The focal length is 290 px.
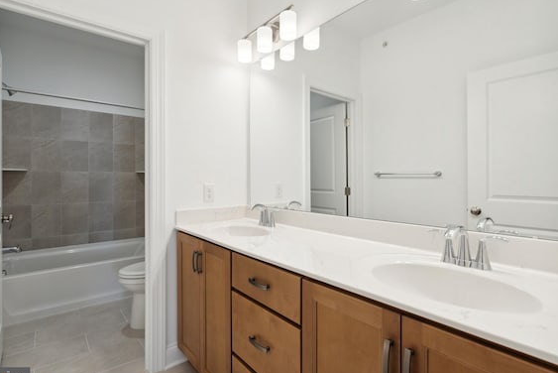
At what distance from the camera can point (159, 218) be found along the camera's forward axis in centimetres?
173

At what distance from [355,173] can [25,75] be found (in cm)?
322

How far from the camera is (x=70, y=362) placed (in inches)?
70.3

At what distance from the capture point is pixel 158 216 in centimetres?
173

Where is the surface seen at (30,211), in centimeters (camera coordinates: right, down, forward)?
(-242, 24, 279)

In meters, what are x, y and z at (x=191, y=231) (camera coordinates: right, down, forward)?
(-0.49, 0.25, 1.61)

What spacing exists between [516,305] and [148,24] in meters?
2.12

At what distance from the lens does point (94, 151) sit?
3148 millimetres

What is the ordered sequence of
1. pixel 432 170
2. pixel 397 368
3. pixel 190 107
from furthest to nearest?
pixel 190 107 > pixel 432 170 > pixel 397 368

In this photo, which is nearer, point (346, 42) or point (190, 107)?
point (346, 42)

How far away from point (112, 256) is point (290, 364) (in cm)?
286

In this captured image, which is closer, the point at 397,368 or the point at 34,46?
the point at 397,368

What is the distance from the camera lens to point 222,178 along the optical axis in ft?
6.59

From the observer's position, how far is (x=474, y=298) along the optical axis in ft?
2.90

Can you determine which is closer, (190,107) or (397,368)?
(397,368)

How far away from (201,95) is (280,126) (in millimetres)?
568

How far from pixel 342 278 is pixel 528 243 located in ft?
2.09

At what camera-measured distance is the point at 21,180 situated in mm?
2745

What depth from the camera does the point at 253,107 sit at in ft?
6.88

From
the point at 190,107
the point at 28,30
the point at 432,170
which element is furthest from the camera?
the point at 28,30

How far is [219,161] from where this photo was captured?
6.53 ft

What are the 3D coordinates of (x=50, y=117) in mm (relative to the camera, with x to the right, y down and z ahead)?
(-2319, -700, 2873)

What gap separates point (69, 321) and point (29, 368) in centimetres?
67
